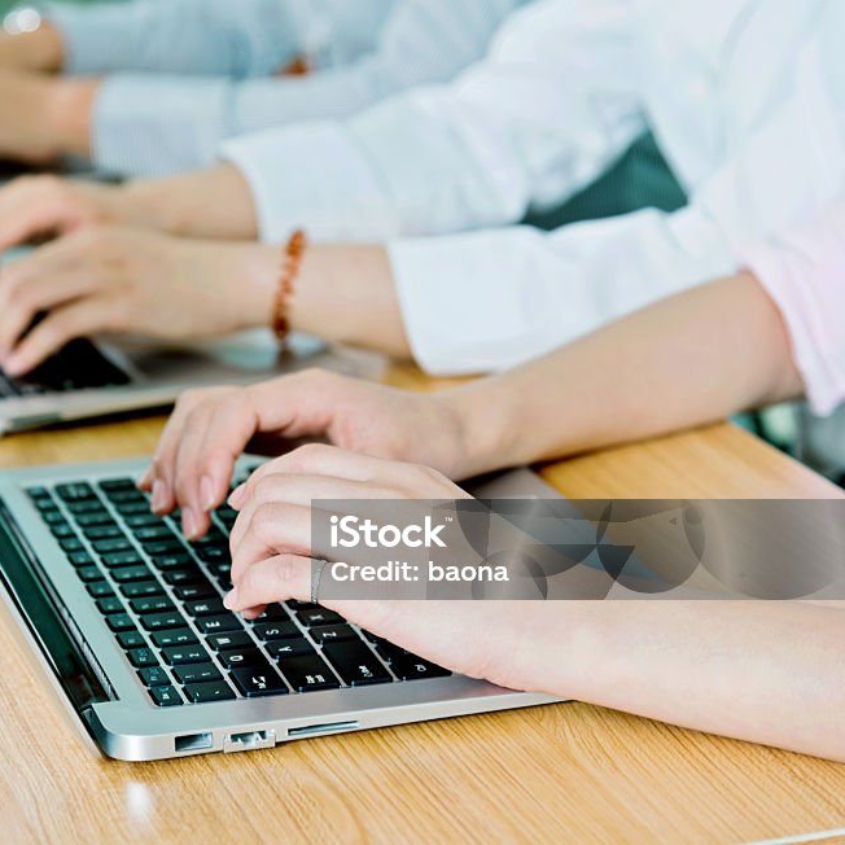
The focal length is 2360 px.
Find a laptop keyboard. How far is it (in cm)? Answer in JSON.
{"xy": [193, 614], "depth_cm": 74.8}
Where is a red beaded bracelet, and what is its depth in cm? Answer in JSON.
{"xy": [287, 293], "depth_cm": 98.8}
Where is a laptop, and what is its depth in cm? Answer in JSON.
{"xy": [131, 572], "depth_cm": 77.8}
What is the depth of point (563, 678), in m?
0.709
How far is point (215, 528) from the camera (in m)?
0.810
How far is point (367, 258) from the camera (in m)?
0.996
